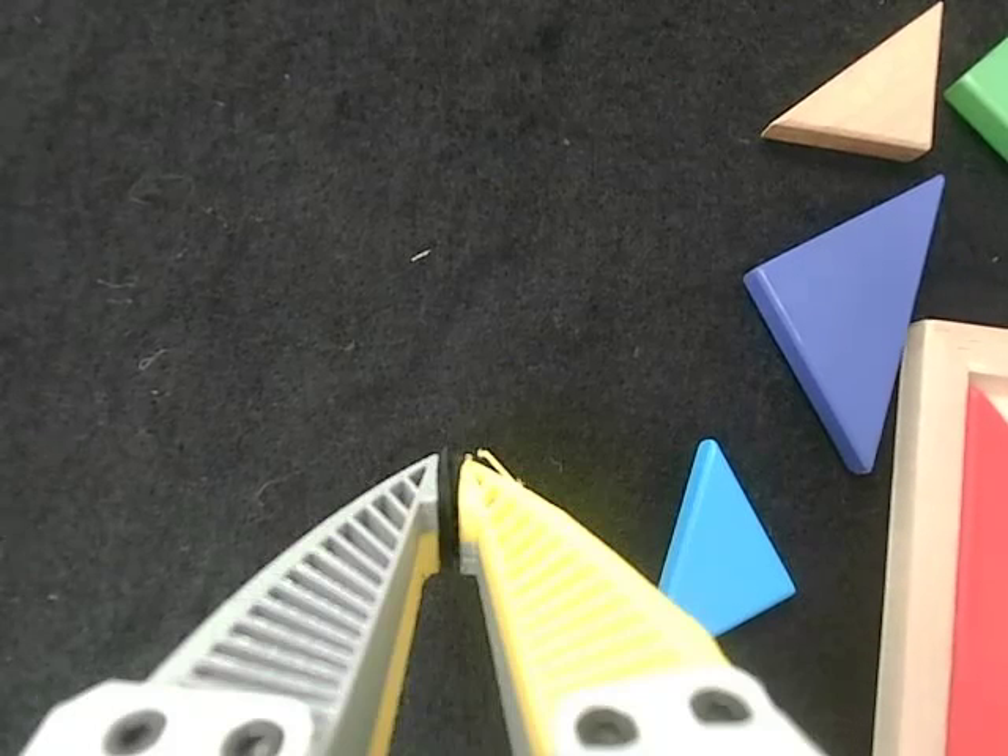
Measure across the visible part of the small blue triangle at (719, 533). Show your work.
Physical span: about 2.1 cm
Edge pixels: (663, 564), (756, 514)
Span in pixels = sqrt((756 - 663)^2 + (564 - 514)^2) = 106 px
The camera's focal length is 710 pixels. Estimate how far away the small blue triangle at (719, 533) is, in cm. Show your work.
Depth = focal length * physical span / span in pixels = 710 * 2.1 / 106 = 14.1 cm
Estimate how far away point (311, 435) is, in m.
0.153
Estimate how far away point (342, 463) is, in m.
0.152
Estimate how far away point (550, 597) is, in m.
0.096
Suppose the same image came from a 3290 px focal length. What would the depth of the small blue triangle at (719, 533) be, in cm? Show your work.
Depth = focal length * physical span / span in pixels = 3290 * 2.1 / 106 = 65.2 cm
